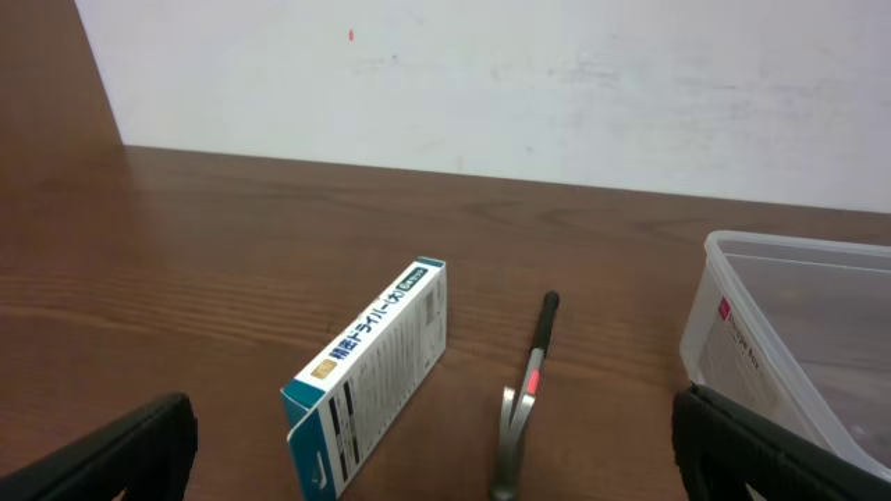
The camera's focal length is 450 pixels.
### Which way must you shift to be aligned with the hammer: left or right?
right

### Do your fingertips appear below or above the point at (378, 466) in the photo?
above

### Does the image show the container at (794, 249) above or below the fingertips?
above

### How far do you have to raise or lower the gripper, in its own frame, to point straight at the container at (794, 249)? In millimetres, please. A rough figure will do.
down 56

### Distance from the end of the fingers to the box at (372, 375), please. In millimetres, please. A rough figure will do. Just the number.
159

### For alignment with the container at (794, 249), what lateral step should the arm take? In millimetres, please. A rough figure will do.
right 227

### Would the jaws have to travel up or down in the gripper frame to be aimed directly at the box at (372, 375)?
down

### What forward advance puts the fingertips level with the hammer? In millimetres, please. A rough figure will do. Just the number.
159

